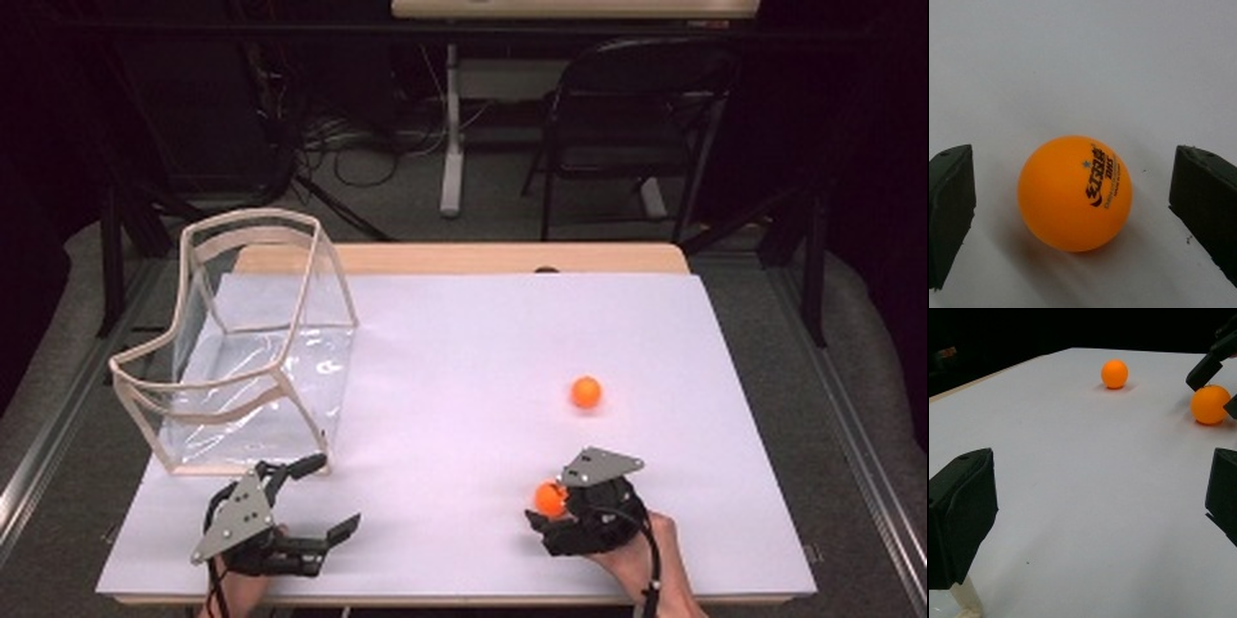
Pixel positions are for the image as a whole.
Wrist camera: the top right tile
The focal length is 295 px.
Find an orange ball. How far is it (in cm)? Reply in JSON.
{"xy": [1074, 192], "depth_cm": 8.6}
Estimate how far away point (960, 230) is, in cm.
8.0
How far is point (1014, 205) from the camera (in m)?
0.12
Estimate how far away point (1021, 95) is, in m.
0.15
